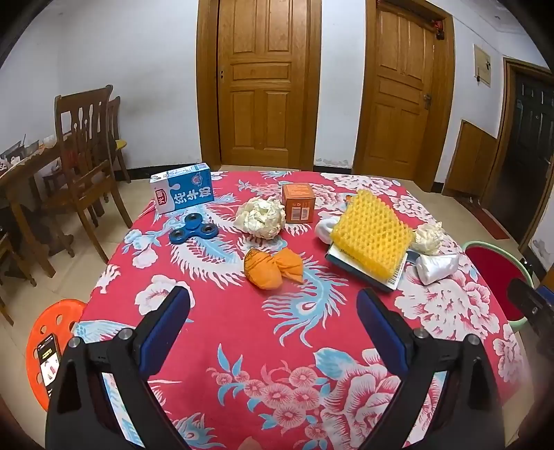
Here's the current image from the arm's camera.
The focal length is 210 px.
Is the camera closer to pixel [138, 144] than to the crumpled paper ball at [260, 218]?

no

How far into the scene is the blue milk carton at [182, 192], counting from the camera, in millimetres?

about 341 mm

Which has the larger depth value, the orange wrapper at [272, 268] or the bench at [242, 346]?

the orange wrapper

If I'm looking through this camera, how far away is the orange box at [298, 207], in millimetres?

about 304 mm

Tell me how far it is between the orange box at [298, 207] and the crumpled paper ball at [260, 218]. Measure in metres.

about 0.07 m

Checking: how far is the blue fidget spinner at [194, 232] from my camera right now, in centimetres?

about 29 cm

